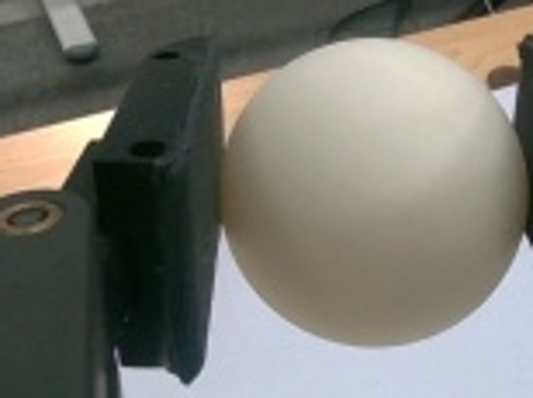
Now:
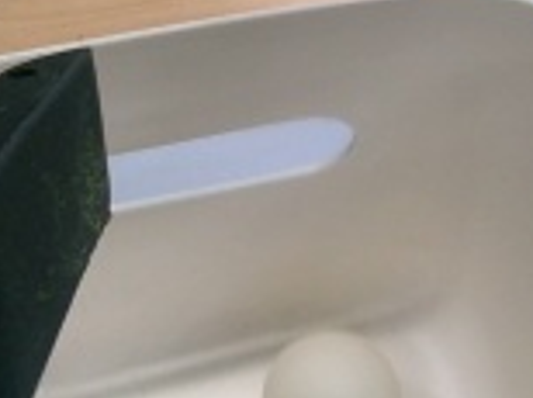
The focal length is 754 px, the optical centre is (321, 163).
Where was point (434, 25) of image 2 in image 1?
out of view
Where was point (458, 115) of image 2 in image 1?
out of view
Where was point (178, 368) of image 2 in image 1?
out of view
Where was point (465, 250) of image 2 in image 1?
out of view
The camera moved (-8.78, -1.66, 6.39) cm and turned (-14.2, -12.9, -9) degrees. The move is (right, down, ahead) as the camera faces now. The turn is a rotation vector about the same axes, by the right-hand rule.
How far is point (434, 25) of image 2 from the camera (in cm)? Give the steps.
Match in image 1: out of view, so can't triangulate
Depth ≈ 16.2 cm
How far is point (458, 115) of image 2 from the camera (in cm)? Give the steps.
Match in image 1: out of view, so can't triangulate
Depth ≈ 18.6 cm
